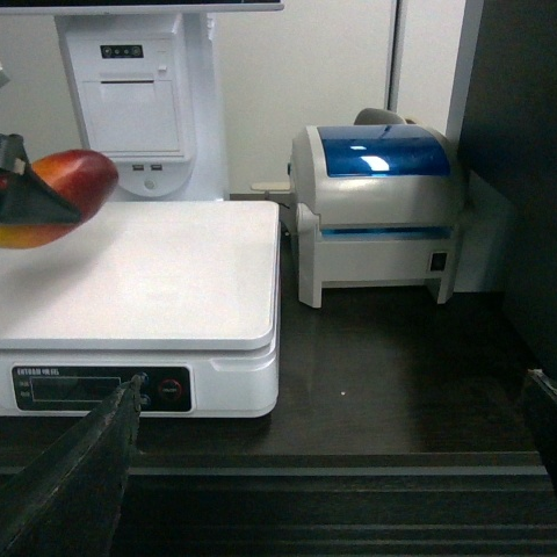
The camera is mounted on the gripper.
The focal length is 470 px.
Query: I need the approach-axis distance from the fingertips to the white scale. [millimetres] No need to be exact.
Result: 189 millimeters.
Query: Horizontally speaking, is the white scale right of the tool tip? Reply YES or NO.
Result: NO.
